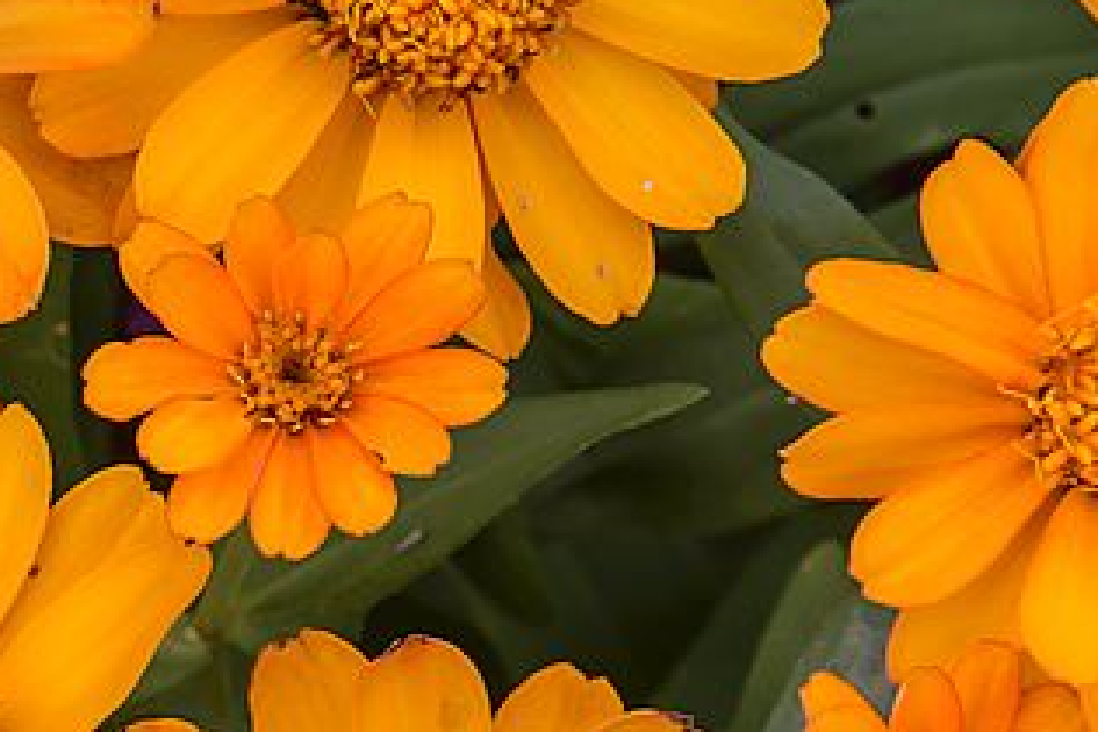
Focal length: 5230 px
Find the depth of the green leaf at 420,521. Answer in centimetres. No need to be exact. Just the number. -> 27
